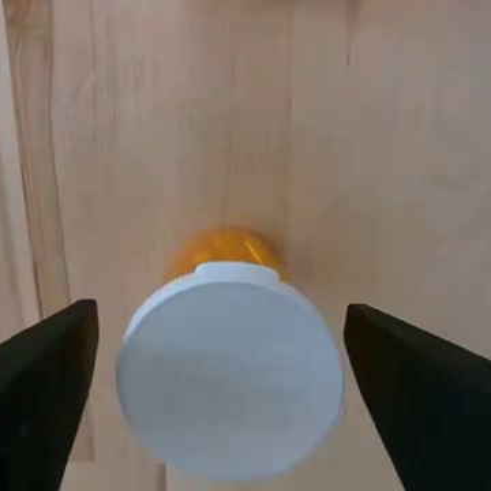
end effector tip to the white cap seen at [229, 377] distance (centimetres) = 2.1
